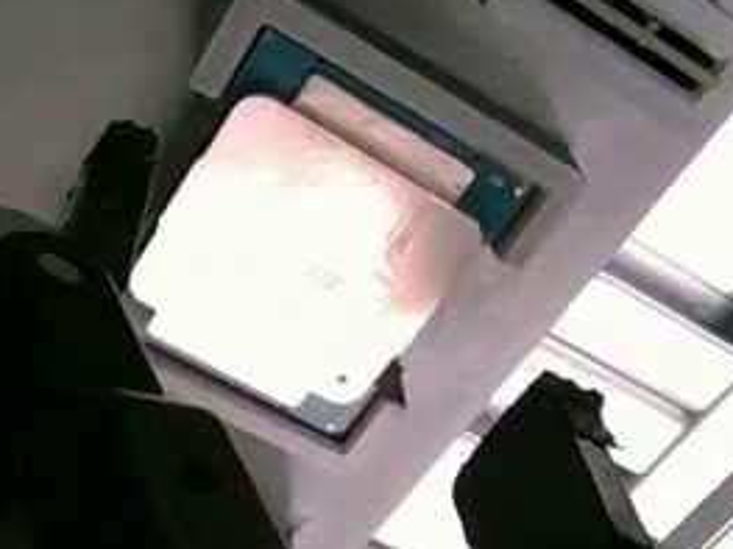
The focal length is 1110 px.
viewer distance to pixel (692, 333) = 20cm.
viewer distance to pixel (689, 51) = 15cm.
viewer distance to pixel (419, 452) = 20cm.
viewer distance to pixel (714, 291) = 20cm.
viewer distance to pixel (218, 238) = 16cm.
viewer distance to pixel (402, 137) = 16cm.
